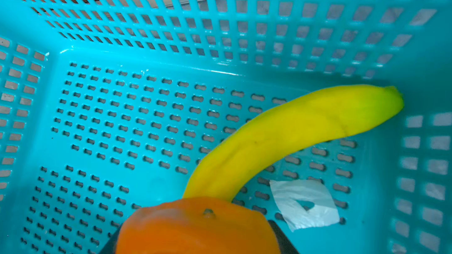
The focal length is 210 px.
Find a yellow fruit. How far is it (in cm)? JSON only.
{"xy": [340, 112], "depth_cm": 11.2}
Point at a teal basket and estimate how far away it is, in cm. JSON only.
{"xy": [97, 51], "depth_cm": 19.9}
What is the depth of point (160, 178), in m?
0.165
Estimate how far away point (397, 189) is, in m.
0.114
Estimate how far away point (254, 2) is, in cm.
10.2
